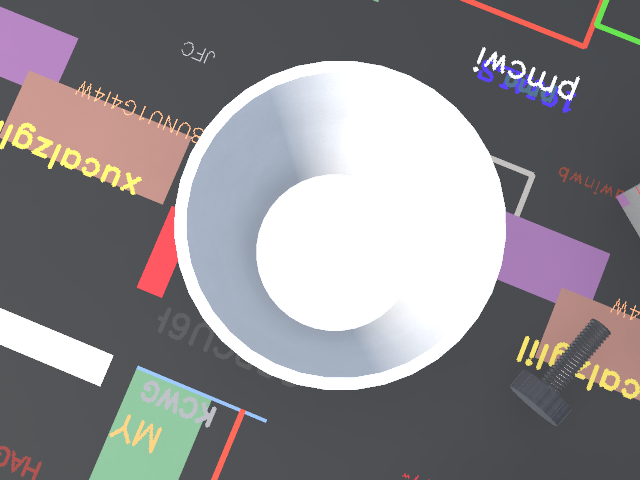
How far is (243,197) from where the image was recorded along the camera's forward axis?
292 mm

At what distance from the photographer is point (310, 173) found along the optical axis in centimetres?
32.0

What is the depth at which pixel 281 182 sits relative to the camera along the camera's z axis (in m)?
0.314

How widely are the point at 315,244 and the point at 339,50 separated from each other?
0.067 metres

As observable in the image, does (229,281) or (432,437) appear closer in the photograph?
(229,281)

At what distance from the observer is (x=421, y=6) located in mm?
335

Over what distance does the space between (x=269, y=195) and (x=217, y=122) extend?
0.071 meters

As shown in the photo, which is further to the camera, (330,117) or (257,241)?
(257,241)

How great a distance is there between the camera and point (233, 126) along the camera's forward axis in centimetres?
25.2

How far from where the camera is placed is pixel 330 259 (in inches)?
12.67

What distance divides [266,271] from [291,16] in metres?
0.088

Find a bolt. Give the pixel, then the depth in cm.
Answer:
(559, 375), 31.0 cm

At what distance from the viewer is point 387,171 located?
1.007ft

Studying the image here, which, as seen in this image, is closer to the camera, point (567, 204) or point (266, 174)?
point (266, 174)

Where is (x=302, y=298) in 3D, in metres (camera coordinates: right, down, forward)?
(-0.006, 0.019, 0.321)

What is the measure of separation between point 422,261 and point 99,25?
5.36 inches

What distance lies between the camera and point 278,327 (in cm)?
29.0

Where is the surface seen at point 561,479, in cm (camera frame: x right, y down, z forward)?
(7.9, 7.8, 31.9)
